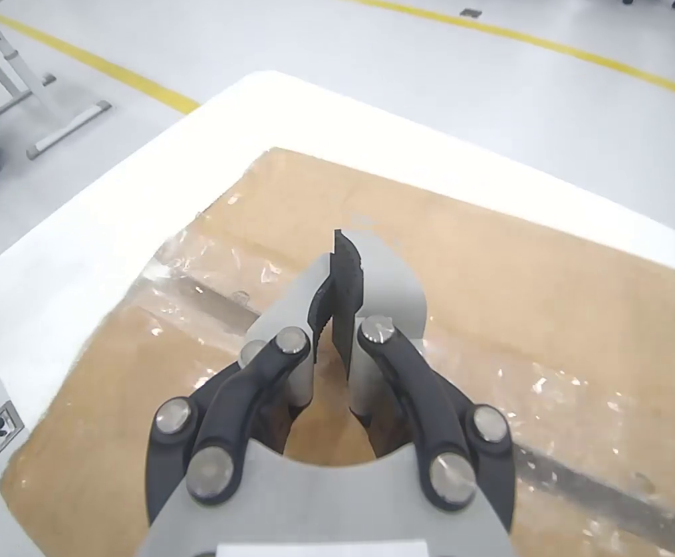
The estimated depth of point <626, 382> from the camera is 12.5 centimeters.
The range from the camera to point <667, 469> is 10.7 centimeters.
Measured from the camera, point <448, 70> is 154.5 centimeters away.
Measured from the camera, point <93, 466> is 13.6 centimeters away.
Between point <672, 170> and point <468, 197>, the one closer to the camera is point <468, 197>.
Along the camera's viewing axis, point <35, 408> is 31.1 centimeters out.
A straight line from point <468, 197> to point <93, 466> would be 41.3 centimeters long.
